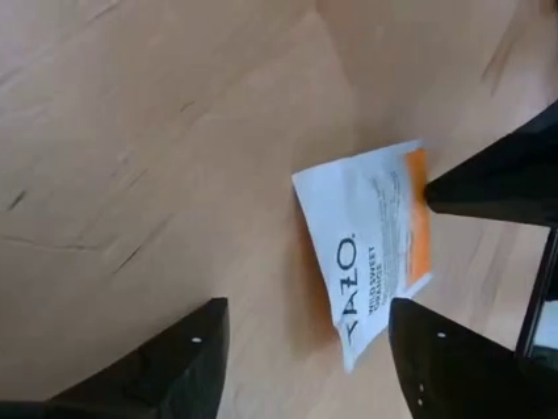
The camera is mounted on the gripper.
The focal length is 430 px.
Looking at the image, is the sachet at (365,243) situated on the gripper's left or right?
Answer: right
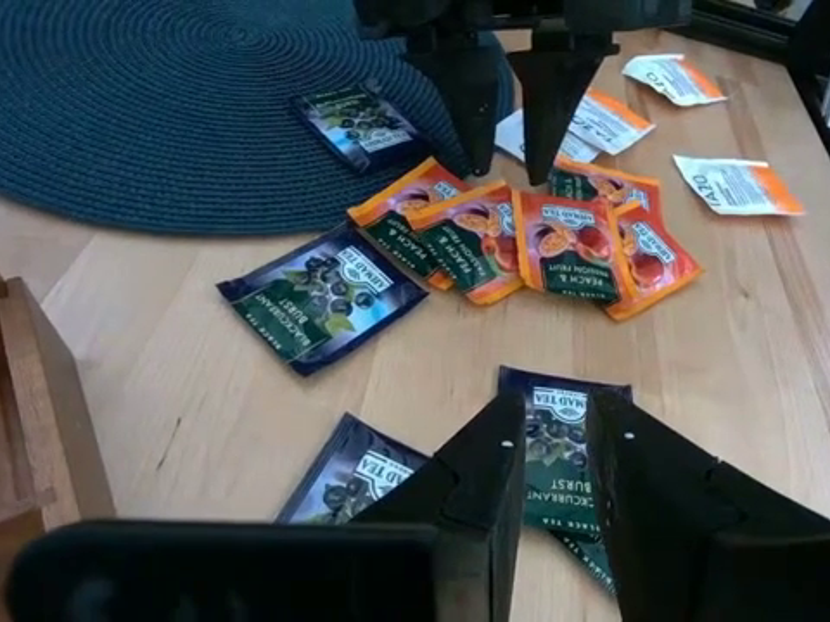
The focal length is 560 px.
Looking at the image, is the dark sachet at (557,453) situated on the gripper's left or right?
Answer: right
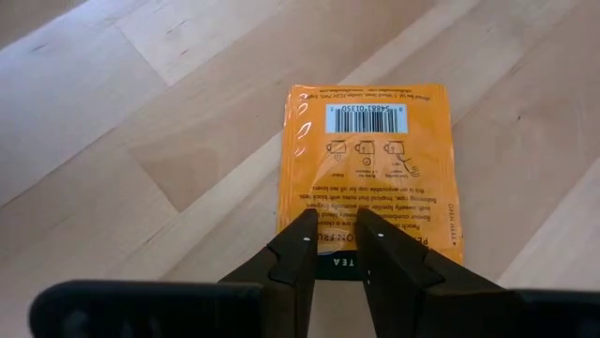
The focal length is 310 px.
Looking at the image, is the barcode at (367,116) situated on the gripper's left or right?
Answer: right
